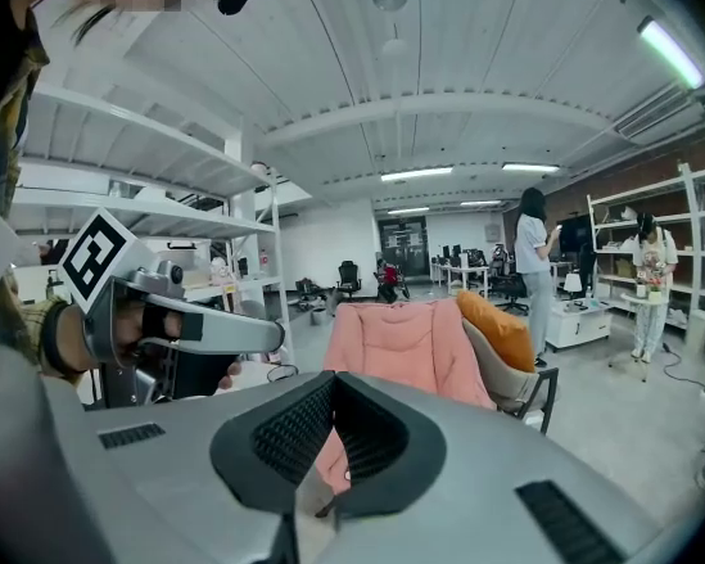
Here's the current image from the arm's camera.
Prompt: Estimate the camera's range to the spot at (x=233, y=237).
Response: Approximately 154 cm.

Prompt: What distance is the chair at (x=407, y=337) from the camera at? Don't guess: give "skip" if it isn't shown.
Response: It's 92 cm away.

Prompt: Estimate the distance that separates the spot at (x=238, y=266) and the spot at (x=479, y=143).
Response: It comes to 402 cm.

